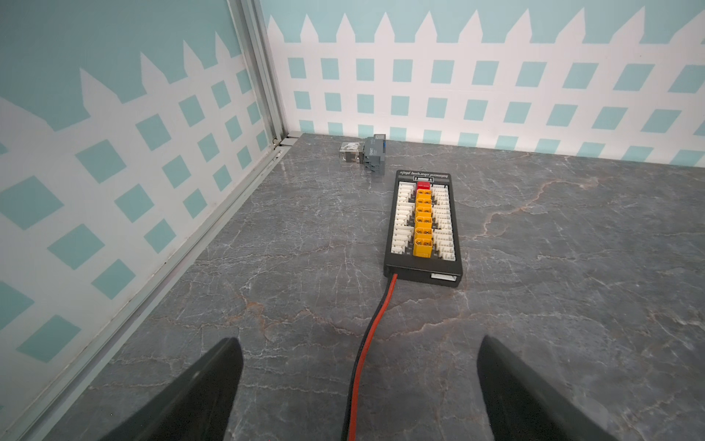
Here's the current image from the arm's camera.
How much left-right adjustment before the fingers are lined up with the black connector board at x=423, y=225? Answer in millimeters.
Estimate: 64 millimeters to the right.
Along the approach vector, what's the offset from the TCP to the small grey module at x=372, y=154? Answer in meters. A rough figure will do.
0.27 meters ahead.
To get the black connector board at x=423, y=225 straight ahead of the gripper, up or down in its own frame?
Shift down.
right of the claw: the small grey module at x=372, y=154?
Yes
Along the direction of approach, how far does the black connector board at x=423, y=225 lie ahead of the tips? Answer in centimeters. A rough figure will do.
14 centimeters forward.
